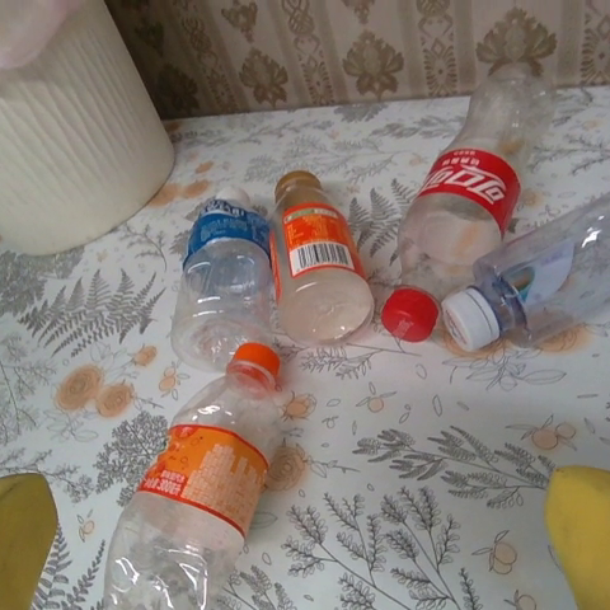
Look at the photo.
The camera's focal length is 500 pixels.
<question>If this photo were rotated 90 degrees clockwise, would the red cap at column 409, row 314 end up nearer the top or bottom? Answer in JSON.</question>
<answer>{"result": "bottom"}</answer>
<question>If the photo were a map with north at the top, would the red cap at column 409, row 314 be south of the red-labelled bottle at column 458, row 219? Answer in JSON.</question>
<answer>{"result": "yes"}</answer>
